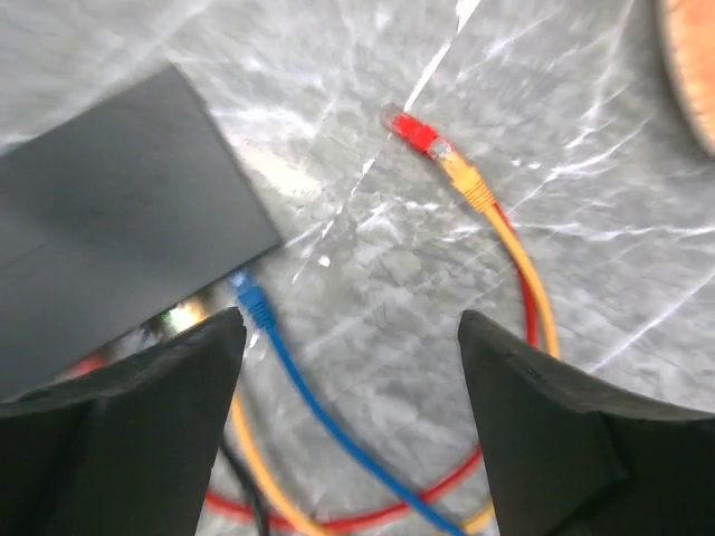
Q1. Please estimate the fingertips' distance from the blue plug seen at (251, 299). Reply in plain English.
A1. Measured at the fingertips, my distance to the blue plug seen at (251, 299) is 8.7 centimeters.

